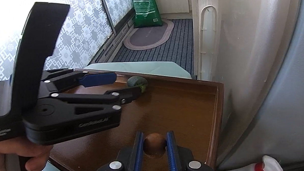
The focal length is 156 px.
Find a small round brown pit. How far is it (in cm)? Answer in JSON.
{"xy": [154, 144], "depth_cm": 11.6}
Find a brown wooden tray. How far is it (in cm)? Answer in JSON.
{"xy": [196, 107], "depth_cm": 20.0}
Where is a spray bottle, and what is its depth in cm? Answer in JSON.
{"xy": [272, 166], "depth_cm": 25.3}
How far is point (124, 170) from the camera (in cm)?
7.6
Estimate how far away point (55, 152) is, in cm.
18.5
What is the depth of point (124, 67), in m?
0.30
